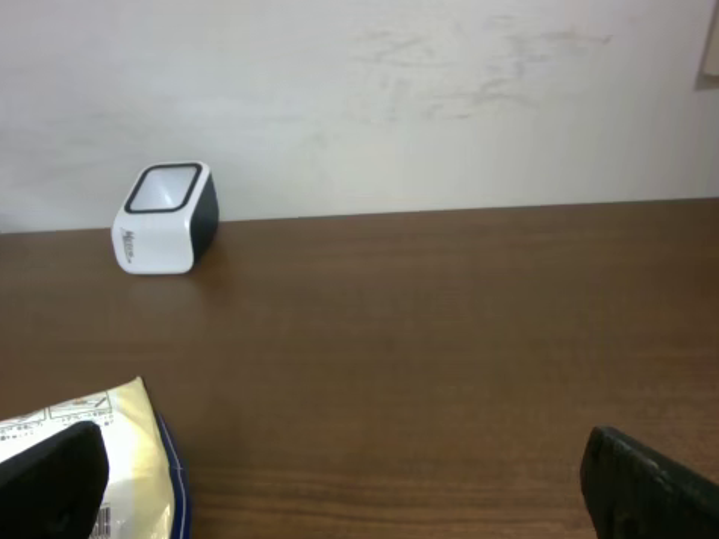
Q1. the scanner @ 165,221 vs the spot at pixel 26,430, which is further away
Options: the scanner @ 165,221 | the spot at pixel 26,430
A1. the scanner @ 165,221

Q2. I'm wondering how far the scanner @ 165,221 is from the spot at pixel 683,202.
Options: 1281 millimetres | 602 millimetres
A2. 602 millimetres

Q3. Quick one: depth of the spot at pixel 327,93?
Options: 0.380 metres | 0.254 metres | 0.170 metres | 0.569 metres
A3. 0.569 metres

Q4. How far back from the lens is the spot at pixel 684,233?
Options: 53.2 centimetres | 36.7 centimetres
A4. 53.2 centimetres

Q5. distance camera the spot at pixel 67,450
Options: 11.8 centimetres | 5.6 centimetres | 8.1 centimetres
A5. 8.1 centimetres

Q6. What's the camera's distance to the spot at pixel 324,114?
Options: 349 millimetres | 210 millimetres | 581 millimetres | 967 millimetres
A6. 581 millimetres

